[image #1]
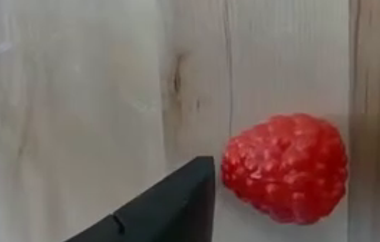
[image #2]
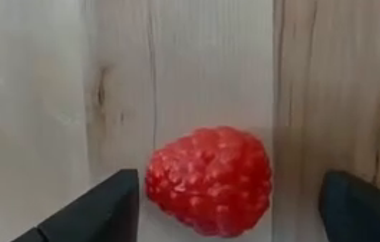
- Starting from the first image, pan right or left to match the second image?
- Right.
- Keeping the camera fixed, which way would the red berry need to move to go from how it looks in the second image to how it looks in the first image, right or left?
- Right.
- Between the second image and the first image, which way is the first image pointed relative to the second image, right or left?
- Left.
